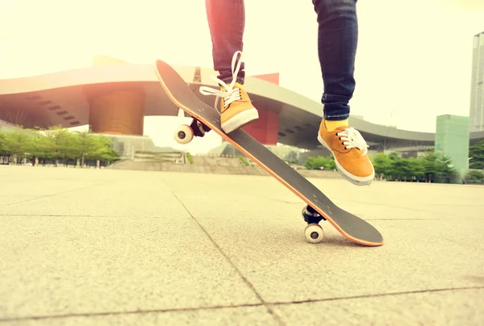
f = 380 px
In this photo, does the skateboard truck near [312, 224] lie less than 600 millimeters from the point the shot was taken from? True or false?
false
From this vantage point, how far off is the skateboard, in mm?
1085
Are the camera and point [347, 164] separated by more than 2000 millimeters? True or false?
false
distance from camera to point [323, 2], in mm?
1081
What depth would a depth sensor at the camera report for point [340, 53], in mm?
1105
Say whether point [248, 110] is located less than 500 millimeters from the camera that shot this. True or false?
false
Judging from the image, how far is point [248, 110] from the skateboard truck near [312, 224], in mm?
384
